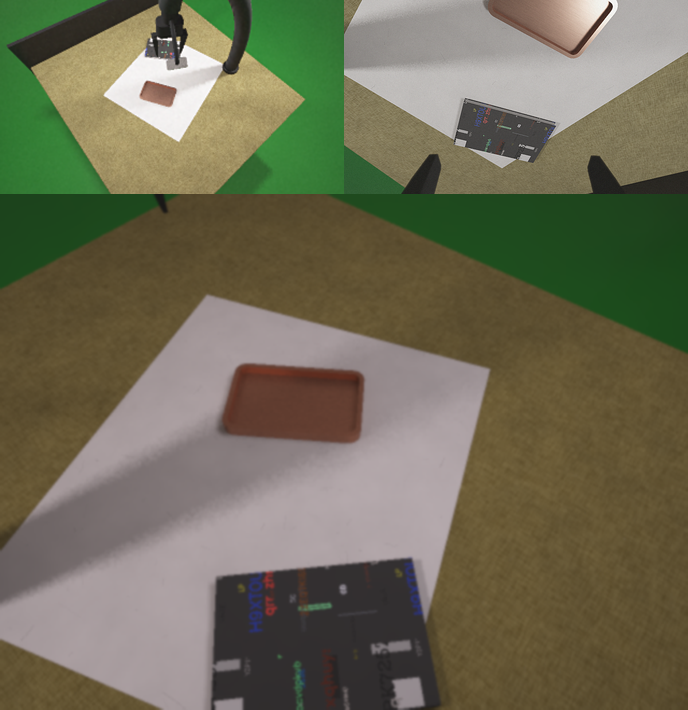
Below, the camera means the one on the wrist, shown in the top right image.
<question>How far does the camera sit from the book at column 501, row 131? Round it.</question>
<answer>Looks like 51 cm.</answer>
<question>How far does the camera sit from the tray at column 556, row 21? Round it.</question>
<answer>Looks like 37 cm.</answer>
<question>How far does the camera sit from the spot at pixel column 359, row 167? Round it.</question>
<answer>Looks like 188 cm.</answer>
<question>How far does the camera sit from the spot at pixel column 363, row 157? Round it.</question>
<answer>Looks like 60 cm.</answer>
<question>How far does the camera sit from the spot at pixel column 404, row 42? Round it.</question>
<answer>Looks like 40 cm.</answer>
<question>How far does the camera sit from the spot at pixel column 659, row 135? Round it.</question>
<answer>Looks like 52 cm.</answer>
